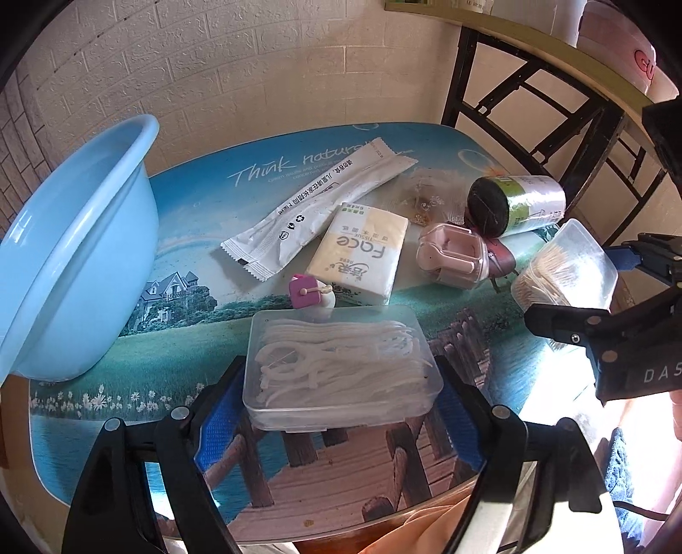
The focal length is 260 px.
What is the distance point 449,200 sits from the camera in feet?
0.574

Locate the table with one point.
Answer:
(127, 408)

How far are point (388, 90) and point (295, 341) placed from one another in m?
0.699

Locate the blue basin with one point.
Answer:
(77, 251)

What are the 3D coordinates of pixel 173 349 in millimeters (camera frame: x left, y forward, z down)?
(104, 136, 38)

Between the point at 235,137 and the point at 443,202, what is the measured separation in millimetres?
592

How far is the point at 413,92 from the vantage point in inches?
21.42

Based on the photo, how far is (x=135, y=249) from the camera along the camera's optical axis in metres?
0.125

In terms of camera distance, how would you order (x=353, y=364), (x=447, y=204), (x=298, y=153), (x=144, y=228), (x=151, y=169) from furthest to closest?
(x=151, y=169) → (x=298, y=153) → (x=447, y=204) → (x=144, y=228) → (x=353, y=364)

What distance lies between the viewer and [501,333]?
143 millimetres

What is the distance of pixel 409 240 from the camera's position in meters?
0.181

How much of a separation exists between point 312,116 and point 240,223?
0.531 m

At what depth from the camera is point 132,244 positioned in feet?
0.398

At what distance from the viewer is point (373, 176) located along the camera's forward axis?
0.198 m

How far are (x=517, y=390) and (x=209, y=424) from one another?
0.524ft

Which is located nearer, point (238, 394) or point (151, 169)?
point (238, 394)

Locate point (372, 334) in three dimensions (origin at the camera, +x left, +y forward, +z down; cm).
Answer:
(-1.3, 11.1, 1.9)

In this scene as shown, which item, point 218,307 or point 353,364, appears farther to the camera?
point 218,307

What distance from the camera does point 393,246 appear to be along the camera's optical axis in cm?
14.9
